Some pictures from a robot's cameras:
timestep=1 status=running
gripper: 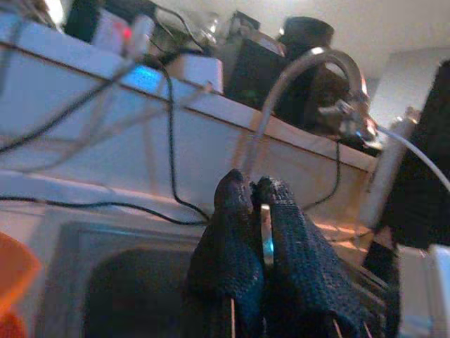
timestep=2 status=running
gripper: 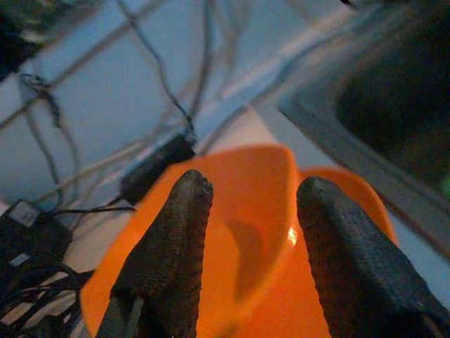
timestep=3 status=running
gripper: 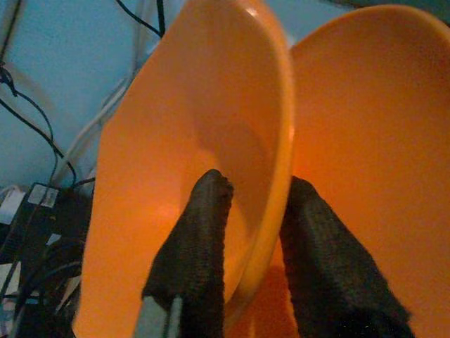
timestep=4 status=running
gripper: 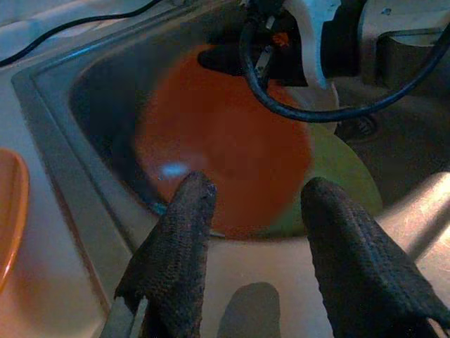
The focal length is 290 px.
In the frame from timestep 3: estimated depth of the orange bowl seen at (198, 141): 18 centimeters
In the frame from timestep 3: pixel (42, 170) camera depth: 46 centimeters
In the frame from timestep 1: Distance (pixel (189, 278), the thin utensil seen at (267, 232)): 2 centimeters
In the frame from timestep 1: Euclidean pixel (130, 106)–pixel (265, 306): 42 centimeters
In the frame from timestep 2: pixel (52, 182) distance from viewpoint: 47 centimeters
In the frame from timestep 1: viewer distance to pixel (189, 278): 6 centimeters
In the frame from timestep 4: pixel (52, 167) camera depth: 19 centimeters
